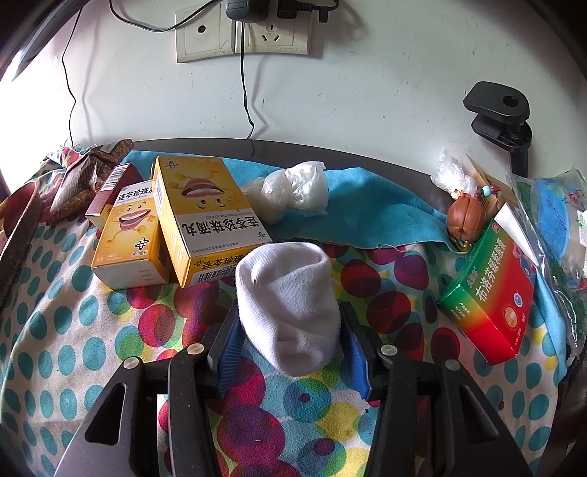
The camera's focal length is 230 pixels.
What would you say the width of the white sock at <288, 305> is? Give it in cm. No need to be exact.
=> It's about 4 cm across.
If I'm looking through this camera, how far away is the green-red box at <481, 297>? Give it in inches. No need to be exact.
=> The camera is 4 in from the green-red box at <481, 297>.
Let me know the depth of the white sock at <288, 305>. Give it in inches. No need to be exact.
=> Around 3 in.
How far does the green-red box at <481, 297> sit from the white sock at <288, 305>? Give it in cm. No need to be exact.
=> Roughly 12 cm.
